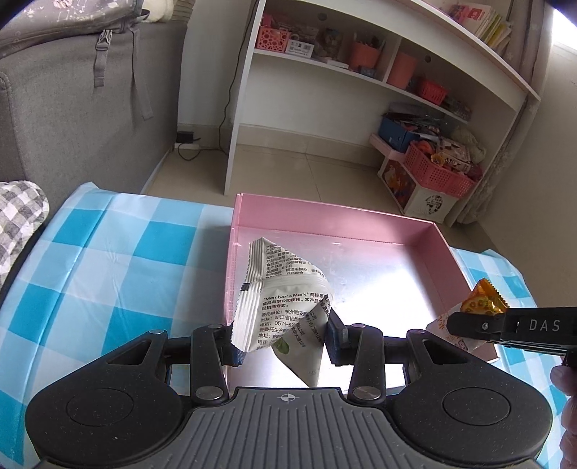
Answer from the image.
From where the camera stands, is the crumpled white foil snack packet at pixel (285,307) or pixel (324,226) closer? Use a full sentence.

For the crumpled white foil snack packet at pixel (285,307) versus pixel (324,226), closer to the camera is the crumpled white foil snack packet at pixel (285,307).

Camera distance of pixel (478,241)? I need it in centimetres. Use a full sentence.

The estimated depth of pixel (478,241) from the camera is 98.8cm.

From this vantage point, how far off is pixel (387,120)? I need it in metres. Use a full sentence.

Pixel (387,120) lies at roughly 1.034m from the camera.

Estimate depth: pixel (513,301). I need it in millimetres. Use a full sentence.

In this image, the depth of pixel (513,301) is roughly 323mm.

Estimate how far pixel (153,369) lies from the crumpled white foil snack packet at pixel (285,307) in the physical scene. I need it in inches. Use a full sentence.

The actual distance between the crumpled white foil snack packet at pixel (285,307) and pixel (153,369) is close to 2.5in.

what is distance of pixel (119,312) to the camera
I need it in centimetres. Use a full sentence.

Pixel (119,312) has a depth from the camera of 18.8cm.

